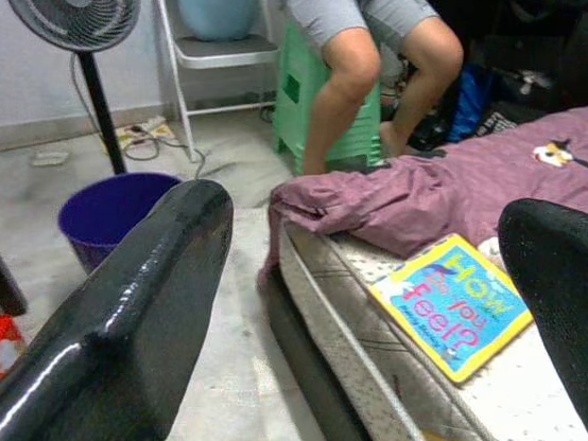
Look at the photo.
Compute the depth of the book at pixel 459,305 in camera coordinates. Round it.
approximately 58 cm
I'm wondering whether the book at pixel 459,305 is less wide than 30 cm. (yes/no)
yes
